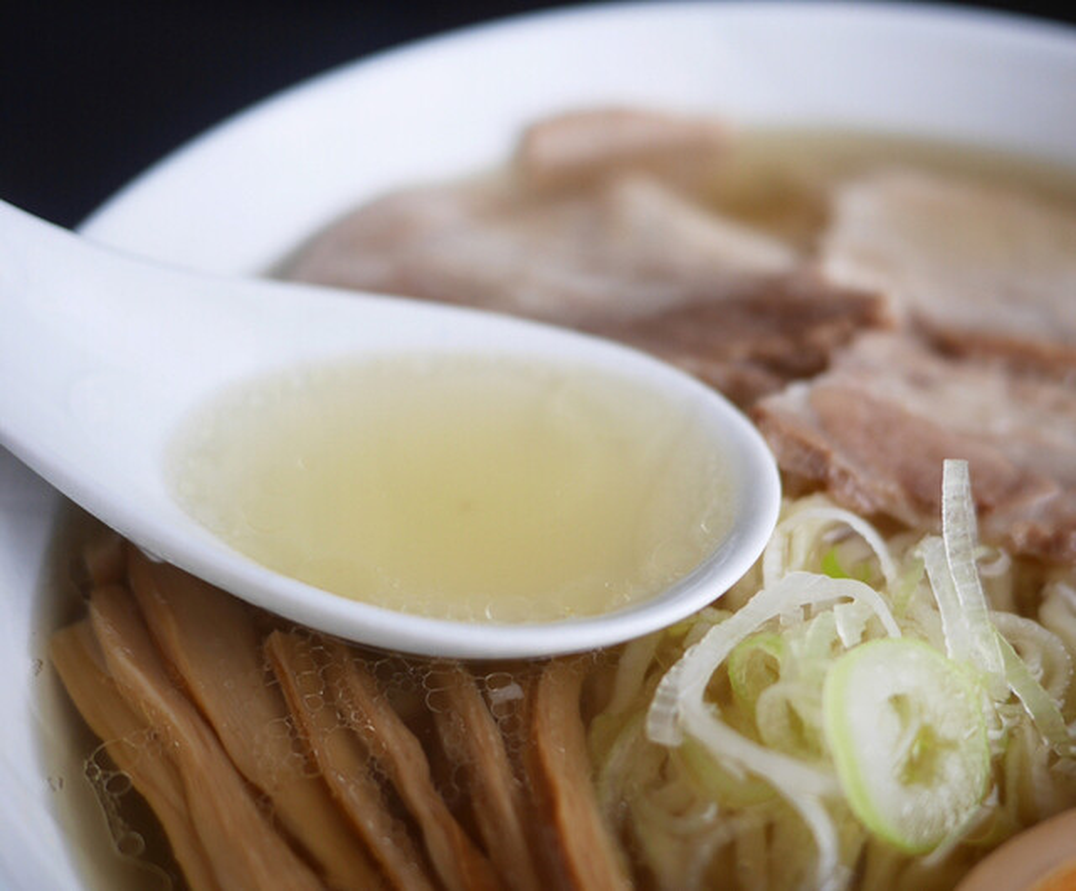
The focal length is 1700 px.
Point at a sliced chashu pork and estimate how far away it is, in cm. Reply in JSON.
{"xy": [604, 253], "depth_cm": 25.6}
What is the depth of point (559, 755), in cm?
18.3
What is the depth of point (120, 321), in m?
0.20
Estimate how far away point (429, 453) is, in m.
0.20
